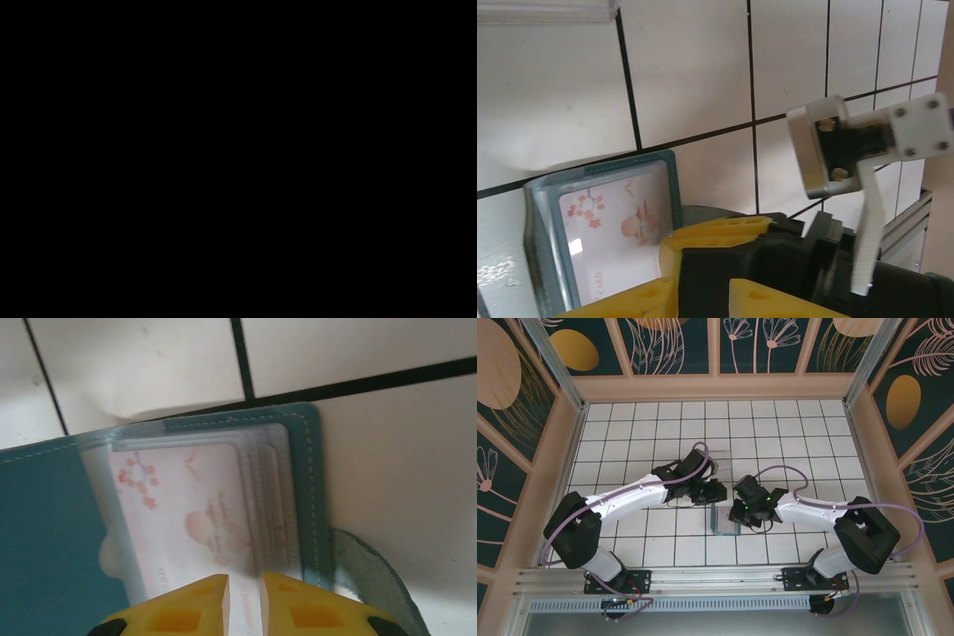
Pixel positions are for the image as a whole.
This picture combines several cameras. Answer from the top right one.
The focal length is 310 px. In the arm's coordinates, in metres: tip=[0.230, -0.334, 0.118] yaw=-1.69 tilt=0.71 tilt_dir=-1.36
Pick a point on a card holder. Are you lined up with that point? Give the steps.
Card holder: at (541, 257)
Where the gripper would land if it went straight down: (583, 206)
Error right in the image ~ -0.024 m
Error up in the image ~ -0.024 m
Image right, in the arm's axes = (cos(yaw), sin(yaw)) = (cos(-1.69), sin(-1.69)) = (-0.119, -0.993)
Image up, in the arm's axes = (-sin(yaw), cos(yaw)) = (0.993, -0.119)
Move = error right * image right + error up * image up = -0.024 * (-0.119, -0.993) + (-0.024) * (0.993, -0.119) = (-0.021, 0.027) m
Target = tip + move = (0.230, -0.334) + (-0.021, 0.027) = (0.209, -0.307) m
Distance to move = sqrt((-0.021)**2 + 0.027**2) = 0.034 m
Lined up (within 0.02 m)? 0.034 >= 0.02, so no
